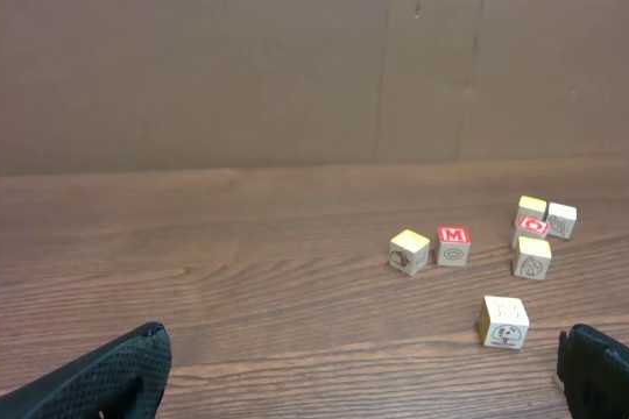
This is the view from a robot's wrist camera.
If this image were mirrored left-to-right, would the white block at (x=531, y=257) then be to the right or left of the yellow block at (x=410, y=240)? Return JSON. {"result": "left"}
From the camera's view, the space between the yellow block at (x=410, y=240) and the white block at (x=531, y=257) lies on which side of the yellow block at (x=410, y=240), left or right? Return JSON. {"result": "right"}
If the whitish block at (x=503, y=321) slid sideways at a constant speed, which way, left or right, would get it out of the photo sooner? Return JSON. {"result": "right"}
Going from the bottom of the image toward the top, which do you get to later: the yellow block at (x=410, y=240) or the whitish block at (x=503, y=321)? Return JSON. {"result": "the yellow block"}
